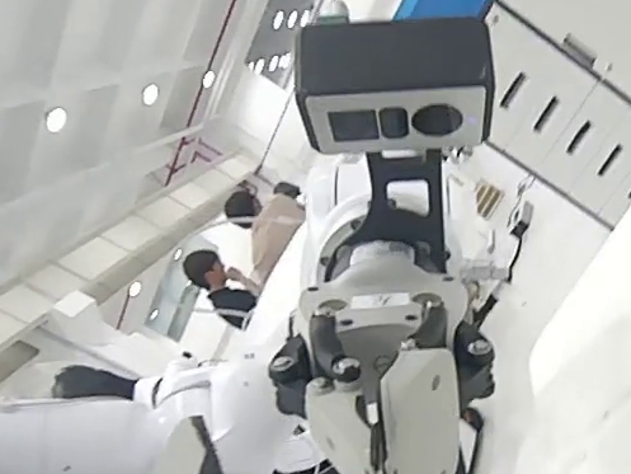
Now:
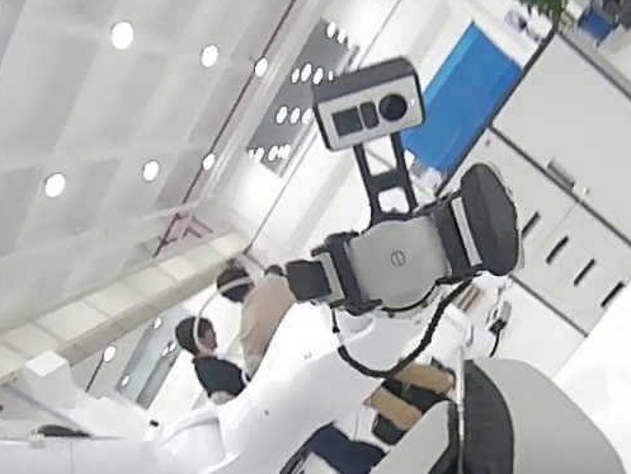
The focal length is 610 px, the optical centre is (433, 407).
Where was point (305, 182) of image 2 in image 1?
hidden
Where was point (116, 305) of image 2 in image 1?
[133, 239]
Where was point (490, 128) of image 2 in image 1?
[498, 3]
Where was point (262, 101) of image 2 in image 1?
[255, 6]
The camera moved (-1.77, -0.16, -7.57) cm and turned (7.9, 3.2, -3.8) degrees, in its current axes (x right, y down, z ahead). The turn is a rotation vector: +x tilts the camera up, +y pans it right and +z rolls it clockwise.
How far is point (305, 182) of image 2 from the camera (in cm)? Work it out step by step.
In image 1: hidden, so can't triangulate
Estimated depth ≈ 609.2 cm
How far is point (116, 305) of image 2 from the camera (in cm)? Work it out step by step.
In image 1: (133, 239)
Lens distortion: too large to triangulate
Estimated depth ≈ 584.8 cm
